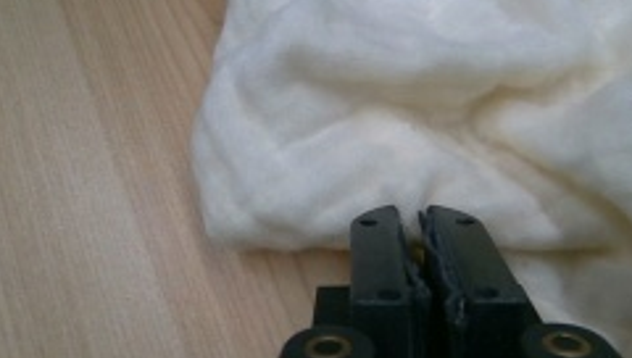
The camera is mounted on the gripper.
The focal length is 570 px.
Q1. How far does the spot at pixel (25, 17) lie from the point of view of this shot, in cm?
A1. 16.4 cm.

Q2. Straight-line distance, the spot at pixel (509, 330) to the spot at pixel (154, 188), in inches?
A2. 3.5 in.

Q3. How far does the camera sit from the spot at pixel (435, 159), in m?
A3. 0.105 m.

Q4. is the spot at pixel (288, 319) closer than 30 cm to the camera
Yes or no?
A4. Yes.

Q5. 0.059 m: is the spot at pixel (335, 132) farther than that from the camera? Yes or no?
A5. Yes.

